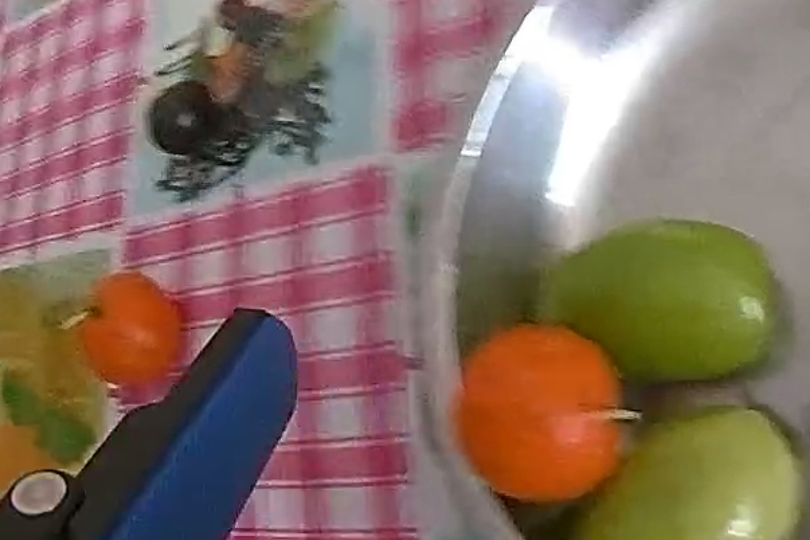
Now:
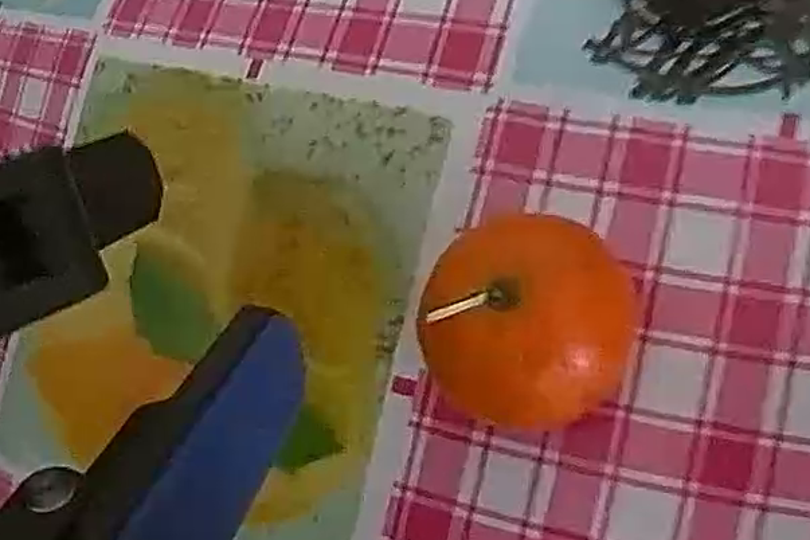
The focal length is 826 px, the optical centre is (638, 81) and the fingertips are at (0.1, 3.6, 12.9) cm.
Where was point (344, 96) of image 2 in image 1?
[68, 253]
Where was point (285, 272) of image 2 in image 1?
[63, 357]
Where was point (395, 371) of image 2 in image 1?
[108, 387]
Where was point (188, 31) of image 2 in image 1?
[3, 248]
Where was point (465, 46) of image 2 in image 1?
[111, 206]
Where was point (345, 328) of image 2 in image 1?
[88, 374]
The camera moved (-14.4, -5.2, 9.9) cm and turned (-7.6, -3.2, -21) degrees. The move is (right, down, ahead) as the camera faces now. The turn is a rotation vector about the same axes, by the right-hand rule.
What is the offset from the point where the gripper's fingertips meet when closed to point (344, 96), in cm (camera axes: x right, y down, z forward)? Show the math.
In image 1: (68, 253)
Lens distortion: too large to triangulate
Depth by eye ~ 17.2 cm
Right of the camera ~ -6.4 cm
Down from the camera ~ 0.3 cm
Offset = (right, down, depth) - fingertips = (-6.4, 0.3, 17.2) - (0.1, 3.6, 12.9) = (-6.5, -3.3, 4.3) cm
Between the fingers? no
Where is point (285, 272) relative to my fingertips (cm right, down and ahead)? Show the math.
In image 1: (63, 357)
Lens distortion: noticeable, but triangulation still works here
Without the rotation = (63, 357) rotated by (7.6, 3.2, 21) degrees = (100, 33)
Parallax in y = 33 - 272 = -239 px
Pixels from centre = 33 - 81 = -48 px
Depth = (focal length * move down - pixels from centre * move ahead) / parallax = (826 * (-5.2) - (-48) * 9.9) / (-239) = (-4295.2 - (-475.2)) / (-239) = -3820 / (-239) = 16.0 cm
Right of the camera ~ -7.5 cm
Down from the camera ~ 4.0 cm
Offset = (right, down, depth) - fingertips = (-7.5, 4.0, 16.0) - (0.1, 3.6, 12.9) = (-7.6, 0.4, 3.1) cm
Between the fingers? no
